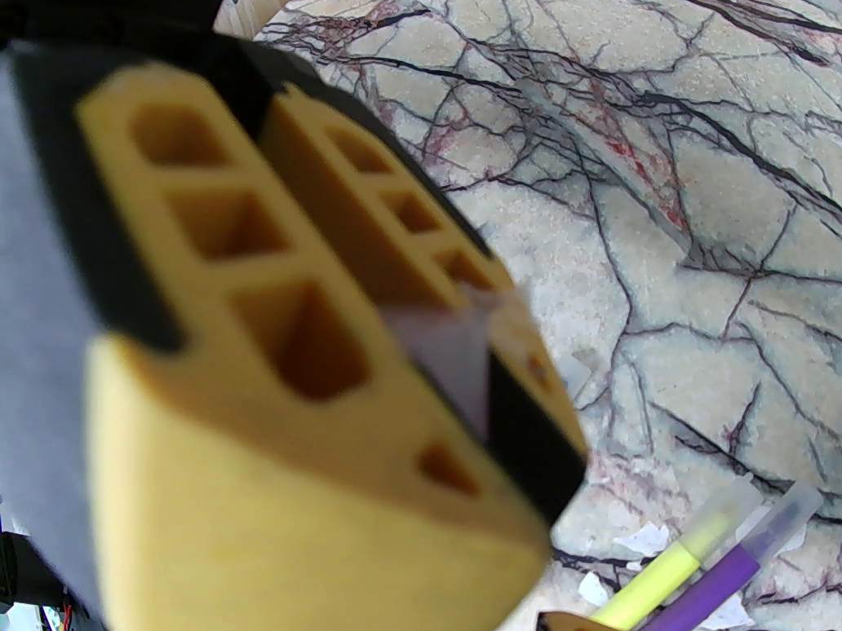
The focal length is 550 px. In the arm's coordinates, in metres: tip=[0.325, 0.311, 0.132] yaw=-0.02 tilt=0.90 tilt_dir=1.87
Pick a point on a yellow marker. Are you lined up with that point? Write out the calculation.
Yellow marker: at (653, 575)
Where the gripper would land if lowered straight down: (483, 593)
Gap right in the picture ≈ 0.024 m
Gap up in the picture ≈ -0.012 m (measured in the arm's xy plane; from this camera angle, the point appears above the landing spot)
Picture right, in the arm's axes = (cos(yaw), sin(yaw)) = (cos(-0.02), sin(-0.02)) = (1.000, -0.020)
Picture up, in the arm's axes = (-sin(yaw), cos(yaw)) = (0.020, 1.000)
Move = gap right × picture right + gap up × picture up = 0.024 × (1.000, -0.020) + (-0.012) × (0.020, 1.000) = (0.024, -0.012) m
New position = tip + move = (0.325, 0.311) + (0.024, -0.012) = (0.349, 0.299) m
Length of the move = √(0.024² + (-0.012)²) = 0.027 m
Lined up (within 0.02 m)? 0.027 ≥ 0.02, so no
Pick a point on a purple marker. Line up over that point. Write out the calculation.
Purple marker: at (719, 575)
Where the gripper would land if lowered straight down: (483, 593)
Gap right in the picture ≈ 0.050 m
Gap up in the picture ≈ -0.015 m (measured in the arm's xy plane; from this camera angle, the point appears above the landing spot)
Picture right, in the arm's axes = (cos(yaw), sin(yaw)) = (cos(-0.02), sin(-0.02)) = (1.000, -0.020)
Picture up, in the arm's axes = (-sin(yaw), cos(yaw)) = (0.020, 1.000)
Move = gap right × picture right + gap up × picture up = 0.050 × (1.000, -0.020) + (-0.015) × (0.020, 1.000) = (0.050, -0.016) m
New position = tip + move = (0.325, 0.311) + (0.050, -0.016) = (0.375, 0.295) m
Length of the move = √(0.050² + (-0.016)²) = 0.052 m
Already lined up (within 0.02 m)? 0.052 ≥ 0.02, so no
